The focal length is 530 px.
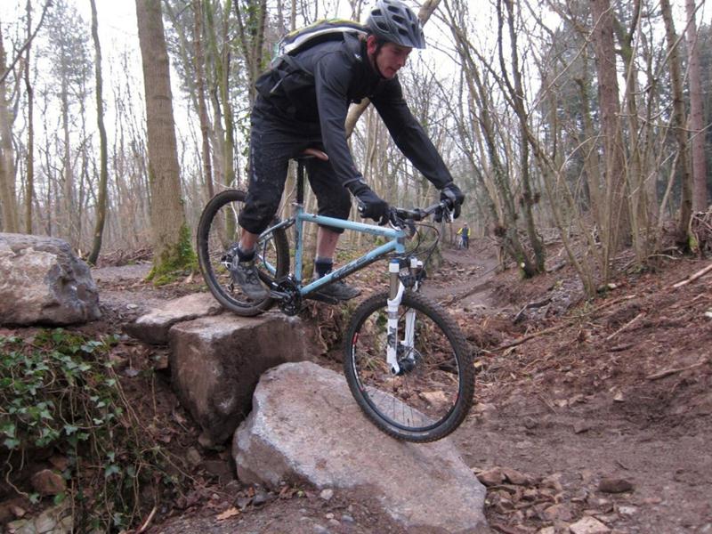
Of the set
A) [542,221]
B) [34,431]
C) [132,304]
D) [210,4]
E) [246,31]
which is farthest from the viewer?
[542,221]

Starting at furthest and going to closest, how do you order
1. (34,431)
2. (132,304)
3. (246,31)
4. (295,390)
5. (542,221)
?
(542,221)
(246,31)
(132,304)
(295,390)
(34,431)

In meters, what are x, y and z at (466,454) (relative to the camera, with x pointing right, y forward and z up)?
(0.72, 3.46, -1.22)

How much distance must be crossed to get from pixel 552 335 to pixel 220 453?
12.0ft

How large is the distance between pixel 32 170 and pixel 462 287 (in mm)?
9949

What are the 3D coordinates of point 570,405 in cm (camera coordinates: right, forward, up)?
(163, 403, -105)

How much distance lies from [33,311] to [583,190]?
43.7 ft

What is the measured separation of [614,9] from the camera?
6.19 meters

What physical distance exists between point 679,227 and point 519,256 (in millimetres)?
3127

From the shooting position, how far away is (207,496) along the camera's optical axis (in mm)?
3064

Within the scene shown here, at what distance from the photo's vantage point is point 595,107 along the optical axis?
17.8m

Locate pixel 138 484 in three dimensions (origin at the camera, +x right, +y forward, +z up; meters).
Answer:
(-1.25, 3.04, -1.25)

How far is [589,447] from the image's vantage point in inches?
133

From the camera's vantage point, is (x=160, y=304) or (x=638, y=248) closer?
(x=160, y=304)

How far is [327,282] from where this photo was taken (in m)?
3.29

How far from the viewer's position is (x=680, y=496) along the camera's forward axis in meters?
2.61

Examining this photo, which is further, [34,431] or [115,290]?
[115,290]

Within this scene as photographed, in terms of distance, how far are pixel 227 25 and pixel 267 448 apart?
6429mm

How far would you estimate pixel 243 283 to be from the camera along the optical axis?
374 centimetres

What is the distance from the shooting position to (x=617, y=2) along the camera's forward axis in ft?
19.5

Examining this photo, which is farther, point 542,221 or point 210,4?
point 542,221

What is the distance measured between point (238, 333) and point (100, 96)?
8.38 meters

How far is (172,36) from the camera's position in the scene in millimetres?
15961
